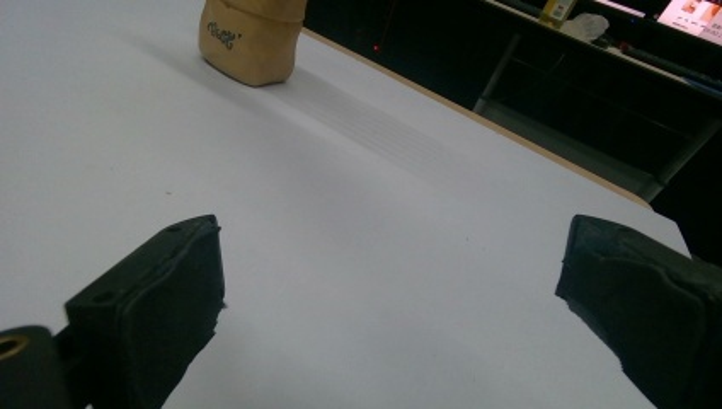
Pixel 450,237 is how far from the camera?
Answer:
~23.6cm.
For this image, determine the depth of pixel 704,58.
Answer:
~125.6cm.
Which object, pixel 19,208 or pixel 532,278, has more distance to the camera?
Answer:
Pixel 532,278.
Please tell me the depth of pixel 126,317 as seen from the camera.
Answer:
~5.5cm.
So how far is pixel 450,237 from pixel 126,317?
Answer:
~20.3cm.
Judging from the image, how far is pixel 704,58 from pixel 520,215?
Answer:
~151.3cm.
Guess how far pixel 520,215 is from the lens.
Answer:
~28.7cm.
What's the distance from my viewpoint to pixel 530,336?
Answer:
~18.9cm.
